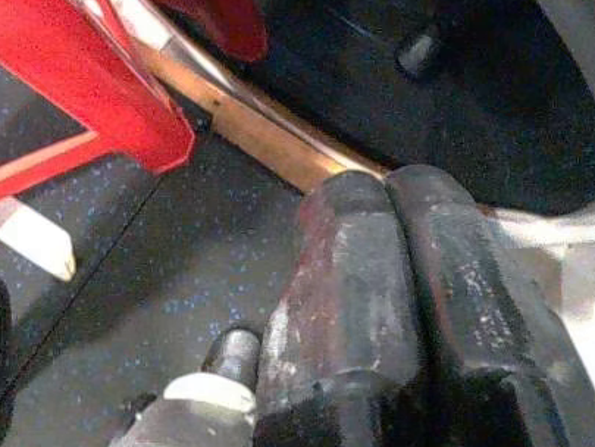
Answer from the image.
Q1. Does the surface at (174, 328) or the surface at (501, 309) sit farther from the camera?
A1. surface at (174, 328)

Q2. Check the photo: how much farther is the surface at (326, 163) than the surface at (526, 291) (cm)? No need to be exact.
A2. 64

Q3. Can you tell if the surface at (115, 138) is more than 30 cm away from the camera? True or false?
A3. true

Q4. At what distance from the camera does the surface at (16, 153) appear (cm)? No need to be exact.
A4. 68

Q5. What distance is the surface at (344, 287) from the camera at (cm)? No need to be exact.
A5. 6

